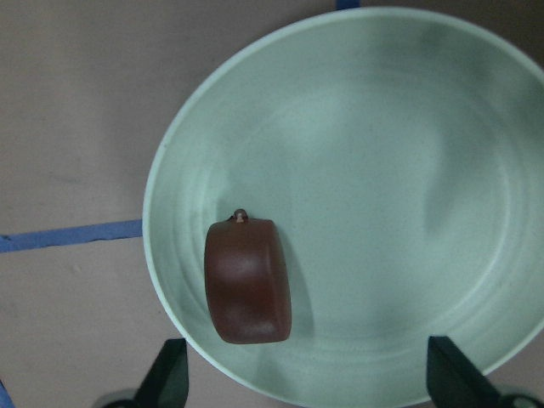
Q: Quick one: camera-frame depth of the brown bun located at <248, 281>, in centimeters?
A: About 16.9cm from the camera.
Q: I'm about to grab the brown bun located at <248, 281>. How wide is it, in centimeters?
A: My estimate is 3.7cm.
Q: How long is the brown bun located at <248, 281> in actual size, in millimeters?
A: About 63mm, I think.
